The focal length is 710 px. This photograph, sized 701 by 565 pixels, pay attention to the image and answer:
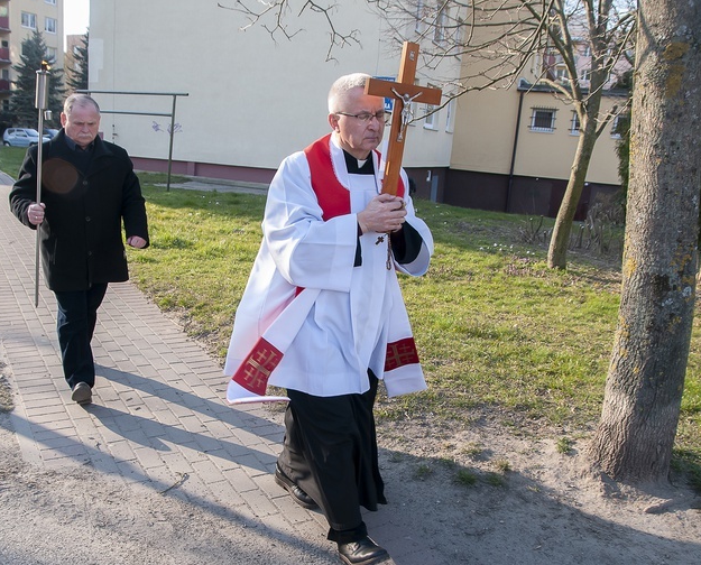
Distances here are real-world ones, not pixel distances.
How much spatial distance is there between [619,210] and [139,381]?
11.1 m

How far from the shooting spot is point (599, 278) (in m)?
9.14

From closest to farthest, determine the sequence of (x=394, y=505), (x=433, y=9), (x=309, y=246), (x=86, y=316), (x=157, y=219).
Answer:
(x=309, y=246) < (x=394, y=505) < (x=86, y=316) < (x=433, y=9) < (x=157, y=219)

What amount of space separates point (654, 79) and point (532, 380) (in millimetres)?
2512

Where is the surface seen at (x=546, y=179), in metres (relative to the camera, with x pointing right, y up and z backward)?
(6.75, 3.53, -24.44)

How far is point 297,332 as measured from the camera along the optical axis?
10.5 ft

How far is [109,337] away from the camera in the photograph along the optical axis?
603 cm

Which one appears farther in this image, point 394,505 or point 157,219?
point 157,219

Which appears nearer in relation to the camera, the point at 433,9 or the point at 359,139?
the point at 359,139

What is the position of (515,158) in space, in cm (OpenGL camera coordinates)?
(570, 429, -2458)

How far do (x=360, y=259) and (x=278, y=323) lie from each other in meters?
0.47

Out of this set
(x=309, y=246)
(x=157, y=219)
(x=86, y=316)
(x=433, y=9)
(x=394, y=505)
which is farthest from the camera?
(x=157, y=219)

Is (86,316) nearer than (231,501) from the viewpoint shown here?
No

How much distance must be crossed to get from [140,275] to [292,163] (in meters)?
5.40

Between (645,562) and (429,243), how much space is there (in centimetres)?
174

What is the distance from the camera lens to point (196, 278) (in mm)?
7948

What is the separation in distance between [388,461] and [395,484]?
0.25 metres

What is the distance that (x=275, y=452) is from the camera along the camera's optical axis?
4.10m

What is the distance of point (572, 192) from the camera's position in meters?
9.22

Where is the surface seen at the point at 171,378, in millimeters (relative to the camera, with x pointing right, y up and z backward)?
(-1307, -698, -5172)

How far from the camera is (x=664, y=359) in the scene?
3515 millimetres

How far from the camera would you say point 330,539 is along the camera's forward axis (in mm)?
3183

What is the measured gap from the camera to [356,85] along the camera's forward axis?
3063 mm
